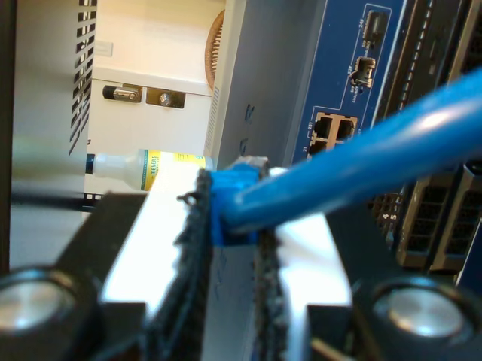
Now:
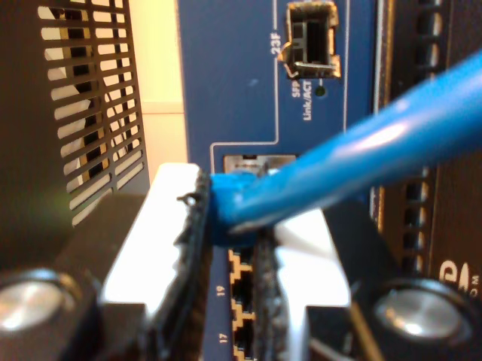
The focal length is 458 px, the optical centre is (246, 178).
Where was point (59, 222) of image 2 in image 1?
[63, 153]
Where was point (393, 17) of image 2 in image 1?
[398, 71]
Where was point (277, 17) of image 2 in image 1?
[352, 60]
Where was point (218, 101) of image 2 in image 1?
[321, 89]
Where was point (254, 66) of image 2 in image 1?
[339, 77]
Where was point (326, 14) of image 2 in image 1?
[370, 63]
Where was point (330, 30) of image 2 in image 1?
[370, 69]
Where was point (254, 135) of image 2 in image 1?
[332, 105]
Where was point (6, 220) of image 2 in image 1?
[51, 144]
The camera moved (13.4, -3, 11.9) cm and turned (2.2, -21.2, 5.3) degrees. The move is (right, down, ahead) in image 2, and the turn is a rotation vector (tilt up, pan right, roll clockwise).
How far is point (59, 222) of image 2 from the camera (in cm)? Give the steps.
Same point in image 1: (63, 153)
Lens distortion: small
Without the rotation = (63, 153) rotated by (-2.2, 21.2, -5.3) degrees = (241, 180)
Shift in x = 241 - 59 = 182 px
Pixels from centre = 241 - 246 = -5 px
Depth = (focal length · move right - pixels from centre · move ahead) / shift = (458 · 13.4 - (-5) · 11.9) / 182 = (6137.2 - (-59.5)) / 182 = 6196.7 / 182 = 34.0 cm
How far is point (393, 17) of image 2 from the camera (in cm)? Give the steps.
Same point in image 1: (398, 71)
Lens distortion: small
Without the rotation = (398, 71) rotated by (-2.2, 21.2, -5.3) degrees = (608, 42)
Shift in x = 608 - 393 = 215 px
Pixels from centre = 608 - 246 = 362 px
Depth = (focal length · move right - pixels from centre · move ahead) / shift = (458 · 13.4 - 362 · 11.9) / 215 = (6137.2 - 4307.8) / 215 = 1829.4 / 215 = 8.5 cm
